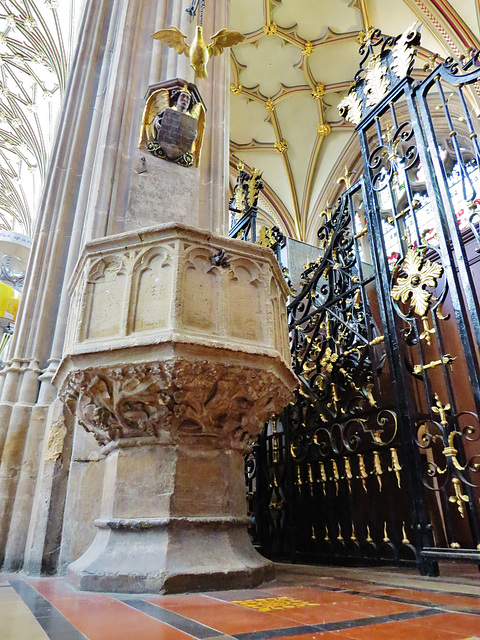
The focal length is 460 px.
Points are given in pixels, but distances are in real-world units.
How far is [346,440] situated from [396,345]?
76 centimetres

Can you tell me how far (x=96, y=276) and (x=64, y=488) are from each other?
1.33m

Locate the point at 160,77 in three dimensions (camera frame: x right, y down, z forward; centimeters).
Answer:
(-73, -222, 419)

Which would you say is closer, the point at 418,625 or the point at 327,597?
the point at 418,625

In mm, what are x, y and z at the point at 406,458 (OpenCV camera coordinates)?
(938, 780, 2580)

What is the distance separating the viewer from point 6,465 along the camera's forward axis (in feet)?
9.61

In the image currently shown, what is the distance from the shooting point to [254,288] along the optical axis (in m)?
2.33

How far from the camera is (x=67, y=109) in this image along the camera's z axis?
4801 millimetres

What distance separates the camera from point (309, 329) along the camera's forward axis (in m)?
3.99

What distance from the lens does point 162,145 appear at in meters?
3.59

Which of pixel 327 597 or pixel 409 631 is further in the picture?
pixel 327 597

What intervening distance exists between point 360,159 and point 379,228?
36.2 ft

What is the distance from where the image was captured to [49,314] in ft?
11.5

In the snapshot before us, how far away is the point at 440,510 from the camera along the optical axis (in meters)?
3.76

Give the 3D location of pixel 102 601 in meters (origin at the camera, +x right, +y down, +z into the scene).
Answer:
(-0.48, 0.98, 1.60)

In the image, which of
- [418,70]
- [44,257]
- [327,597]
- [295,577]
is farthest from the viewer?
[418,70]

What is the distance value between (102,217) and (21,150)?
17.1 m

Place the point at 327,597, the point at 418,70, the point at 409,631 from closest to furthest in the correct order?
the point at 409,631 → the point at 327,597 → the point at 418,70

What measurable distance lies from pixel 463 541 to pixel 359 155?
38.5ft

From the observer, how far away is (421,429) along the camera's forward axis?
12.2 feet

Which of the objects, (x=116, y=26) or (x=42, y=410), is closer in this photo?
(x=42, y=410)

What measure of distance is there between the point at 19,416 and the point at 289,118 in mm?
13042

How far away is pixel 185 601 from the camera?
1.59 metres
